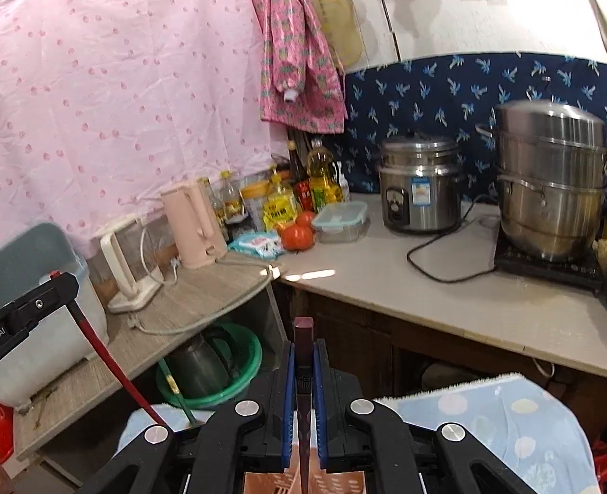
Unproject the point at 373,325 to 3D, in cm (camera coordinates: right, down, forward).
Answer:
(19.1, 21.1, 76.0)

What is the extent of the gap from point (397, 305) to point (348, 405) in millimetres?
503

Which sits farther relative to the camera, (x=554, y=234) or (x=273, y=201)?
(x=273, y=201)

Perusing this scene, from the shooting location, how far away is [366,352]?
83.1cm

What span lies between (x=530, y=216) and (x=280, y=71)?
0.877 meters

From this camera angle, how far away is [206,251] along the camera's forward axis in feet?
2.689

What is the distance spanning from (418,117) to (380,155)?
0.278m

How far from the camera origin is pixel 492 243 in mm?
668

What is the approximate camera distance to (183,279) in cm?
77.8

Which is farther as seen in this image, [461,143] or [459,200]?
[461,143]

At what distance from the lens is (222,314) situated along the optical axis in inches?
22.50

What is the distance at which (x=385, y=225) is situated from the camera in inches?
34.72

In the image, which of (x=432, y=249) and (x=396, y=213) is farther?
(x=396, y=213)

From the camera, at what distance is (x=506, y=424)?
257 mm

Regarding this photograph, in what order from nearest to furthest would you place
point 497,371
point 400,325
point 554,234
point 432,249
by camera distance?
point 554,234, point 497,371, point 400,325, point 432,249

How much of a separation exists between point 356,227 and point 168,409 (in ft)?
2.135

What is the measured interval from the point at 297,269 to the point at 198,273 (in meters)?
0.286

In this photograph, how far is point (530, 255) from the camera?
506 mm

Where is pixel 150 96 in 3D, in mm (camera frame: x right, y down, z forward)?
(-473, -487, 745)

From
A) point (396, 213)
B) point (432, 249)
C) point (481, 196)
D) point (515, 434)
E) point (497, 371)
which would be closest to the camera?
point (515, 434)

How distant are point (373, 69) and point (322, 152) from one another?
378 millimetres

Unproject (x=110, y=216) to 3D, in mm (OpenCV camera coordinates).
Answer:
(-561, -104, 721)

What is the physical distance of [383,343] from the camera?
764 millimetres
